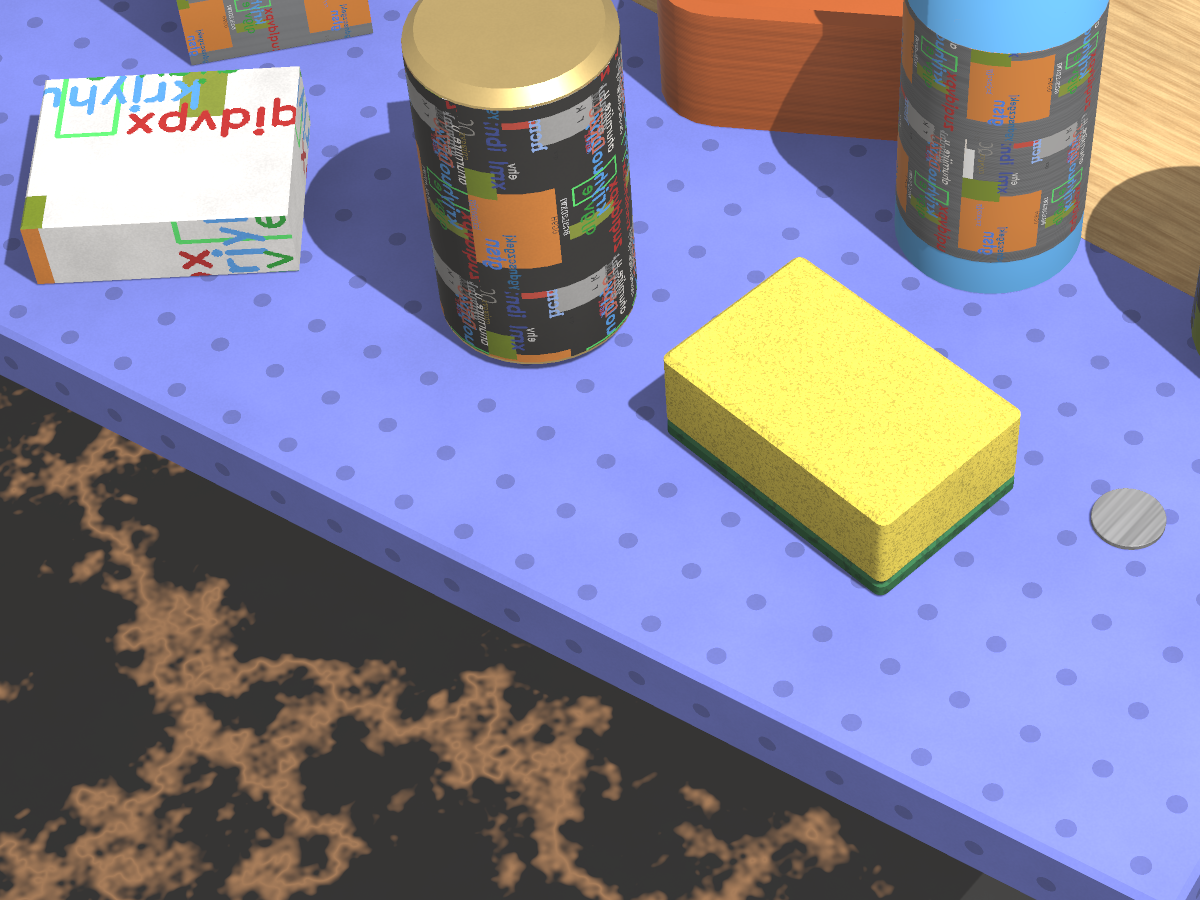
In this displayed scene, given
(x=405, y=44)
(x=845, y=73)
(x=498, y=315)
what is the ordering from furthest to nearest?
(x=845, y=73), (x=498, y=315), (x=405, y=44)

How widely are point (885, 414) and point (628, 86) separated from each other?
0.684ft

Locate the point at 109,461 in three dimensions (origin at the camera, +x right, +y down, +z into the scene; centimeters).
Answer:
(-31.6, 0.7, 170.6)

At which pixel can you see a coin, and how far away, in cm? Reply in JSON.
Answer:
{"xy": [1128, 518], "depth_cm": 81.2}

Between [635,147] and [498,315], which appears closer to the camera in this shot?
[498,315]

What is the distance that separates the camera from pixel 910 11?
2.662ft

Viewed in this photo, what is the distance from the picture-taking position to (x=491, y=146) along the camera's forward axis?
788mm

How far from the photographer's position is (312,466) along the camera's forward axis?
2.777 ft

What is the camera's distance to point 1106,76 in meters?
0.939

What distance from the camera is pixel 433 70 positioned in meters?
0.782

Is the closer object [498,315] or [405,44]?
[405,44]

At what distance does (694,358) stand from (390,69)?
21.2cm

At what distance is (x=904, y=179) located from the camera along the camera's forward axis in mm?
866

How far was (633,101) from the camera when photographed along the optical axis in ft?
3.101

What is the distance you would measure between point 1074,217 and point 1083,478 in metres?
0.095

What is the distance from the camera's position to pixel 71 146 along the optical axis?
0.906 meters

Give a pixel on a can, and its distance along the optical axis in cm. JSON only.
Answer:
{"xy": [524, 171], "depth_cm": 79.5}

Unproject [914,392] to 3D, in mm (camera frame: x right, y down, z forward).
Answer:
(95, -17, 803)

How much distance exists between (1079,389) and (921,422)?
0.260ft
